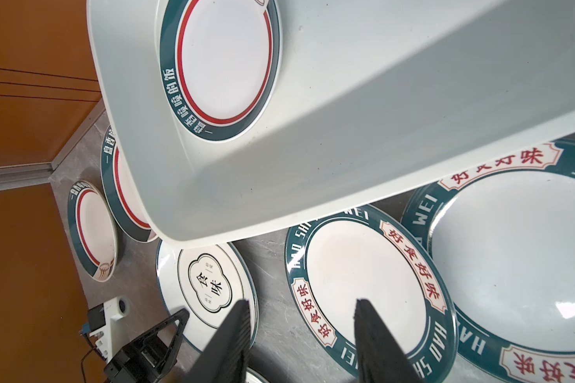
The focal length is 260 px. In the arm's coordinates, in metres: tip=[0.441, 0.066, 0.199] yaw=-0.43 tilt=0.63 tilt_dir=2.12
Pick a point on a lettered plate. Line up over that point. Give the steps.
Lettered plate: at (353, 257)
Going straight down, the gripper lands at: (398, 197)
Error right in the image ≈ -0.038 m
Error up in the image ≈ -0.061 m
Image right, in the arm's axes = (cos(yaw), sin(yaw)) = (cos(-0.43), sin(-0.43)) = (0.909, -0.417)
Image up, in the arm's axes = (-sin(yaw), cos(yaw)) = (0.417, 0.909)
Move = error right * image right + error up * image up = -0.038 * (0.909, -0.417) + (-0.061) * (0.417, 0.909) = (-0.060, -0.040) m
Target = tip + move = (0.441, 0.066) + (-0.060, -0.040) = (0.381, 0.026) m
Length of the move = sqrt((-0.060)^2 + (-0.040)^2) = 0.072 m
Lined up before moving (within 0.02 m)? 0.072 >= 0.02, so no
